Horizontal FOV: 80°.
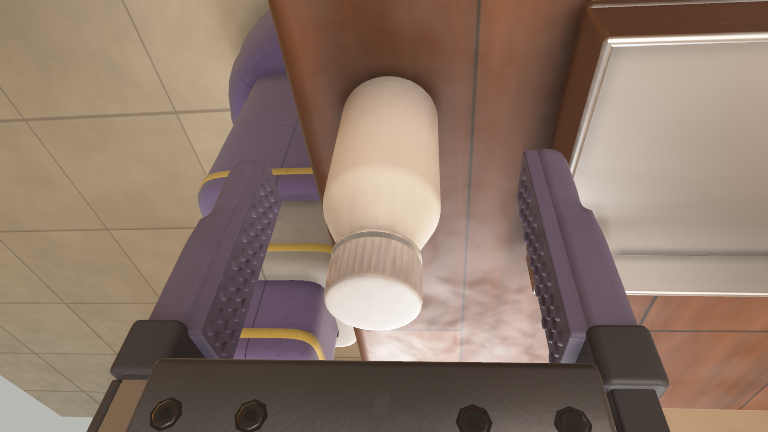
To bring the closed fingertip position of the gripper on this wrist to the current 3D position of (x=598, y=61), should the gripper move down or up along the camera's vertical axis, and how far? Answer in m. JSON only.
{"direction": "up", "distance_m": 0.044}

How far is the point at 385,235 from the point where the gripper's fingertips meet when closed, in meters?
0.03

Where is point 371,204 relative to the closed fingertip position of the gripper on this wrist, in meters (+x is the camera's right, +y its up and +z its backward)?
(-0.007, -0.007, -0.027)

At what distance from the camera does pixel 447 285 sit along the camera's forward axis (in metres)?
0.32

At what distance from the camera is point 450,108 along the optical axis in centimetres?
22.0

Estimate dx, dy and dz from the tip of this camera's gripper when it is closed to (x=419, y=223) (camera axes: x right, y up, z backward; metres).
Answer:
(0.010, -0.014, -0.032)

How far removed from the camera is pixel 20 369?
231.9 centimetres

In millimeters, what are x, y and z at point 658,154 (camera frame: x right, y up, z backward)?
(133, 30, -222)

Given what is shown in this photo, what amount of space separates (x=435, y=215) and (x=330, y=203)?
0.04 m

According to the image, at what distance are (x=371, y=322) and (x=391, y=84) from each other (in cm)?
10.5

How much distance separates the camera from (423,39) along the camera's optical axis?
0.646 feet

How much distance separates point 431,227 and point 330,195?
0.129 ft

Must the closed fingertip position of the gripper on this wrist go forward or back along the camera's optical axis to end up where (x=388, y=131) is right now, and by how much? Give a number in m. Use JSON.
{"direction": "forward", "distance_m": 0.047}

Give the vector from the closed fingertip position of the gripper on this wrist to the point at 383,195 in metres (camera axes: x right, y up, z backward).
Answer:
(-0.003, -0.004, -0.028)

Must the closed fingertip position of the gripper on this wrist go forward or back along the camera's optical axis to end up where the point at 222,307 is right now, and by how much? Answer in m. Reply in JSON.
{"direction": "back", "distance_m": 0.031}

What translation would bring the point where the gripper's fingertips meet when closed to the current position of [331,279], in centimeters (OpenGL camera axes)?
(-1.9, -3.1, -1.4)

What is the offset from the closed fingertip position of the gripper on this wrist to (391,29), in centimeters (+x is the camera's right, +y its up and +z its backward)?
(0.0, 6.8, -6.5)

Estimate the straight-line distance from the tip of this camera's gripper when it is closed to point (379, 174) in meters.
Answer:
0.03

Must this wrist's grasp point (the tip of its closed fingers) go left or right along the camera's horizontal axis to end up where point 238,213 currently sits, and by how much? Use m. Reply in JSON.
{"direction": "left", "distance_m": 0.039}

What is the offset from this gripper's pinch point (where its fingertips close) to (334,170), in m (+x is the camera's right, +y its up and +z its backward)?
(-0.022, 0.006, -0.044)
